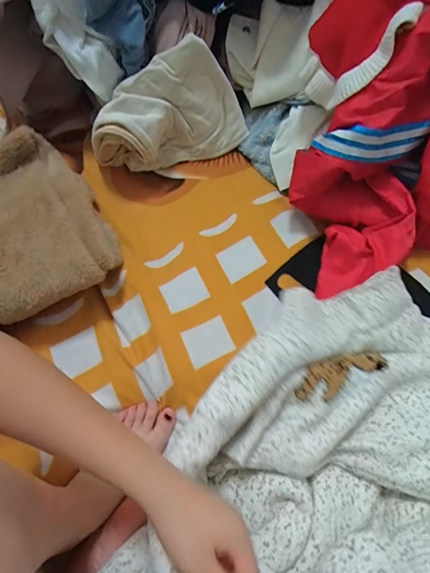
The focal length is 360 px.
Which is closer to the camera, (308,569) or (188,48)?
(308,569)

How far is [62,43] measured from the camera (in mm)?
551

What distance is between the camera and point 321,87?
514 mm

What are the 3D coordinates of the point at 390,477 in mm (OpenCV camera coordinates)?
(192, 210, 394)

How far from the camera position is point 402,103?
1.481 feet

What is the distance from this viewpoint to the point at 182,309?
0.544 m

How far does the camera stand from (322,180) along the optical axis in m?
0.510

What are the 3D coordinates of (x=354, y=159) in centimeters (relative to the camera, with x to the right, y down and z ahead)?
(18.9, -17.2, 48.7)

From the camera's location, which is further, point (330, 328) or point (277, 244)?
point (277, 244)

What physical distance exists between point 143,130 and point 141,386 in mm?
393

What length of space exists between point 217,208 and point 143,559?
1.612 ft

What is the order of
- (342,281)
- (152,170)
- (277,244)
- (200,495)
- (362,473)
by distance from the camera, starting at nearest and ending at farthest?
(200,495)
(362,473)
(342,281)
(277,244)
(152,170)

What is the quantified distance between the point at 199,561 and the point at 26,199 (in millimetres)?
492

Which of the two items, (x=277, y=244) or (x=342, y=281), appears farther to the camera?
(x=277, y=244)

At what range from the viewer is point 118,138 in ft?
1.914

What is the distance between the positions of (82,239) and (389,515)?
1.648 ft

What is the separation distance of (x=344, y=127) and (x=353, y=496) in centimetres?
44.8

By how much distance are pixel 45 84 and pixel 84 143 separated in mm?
115

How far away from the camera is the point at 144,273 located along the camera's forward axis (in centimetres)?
56.3

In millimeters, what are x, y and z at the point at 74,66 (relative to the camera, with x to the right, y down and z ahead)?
(-229, -358, 585)

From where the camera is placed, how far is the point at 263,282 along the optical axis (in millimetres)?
561

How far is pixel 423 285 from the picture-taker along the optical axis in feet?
1.780

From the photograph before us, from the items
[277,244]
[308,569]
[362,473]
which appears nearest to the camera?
[308,569]
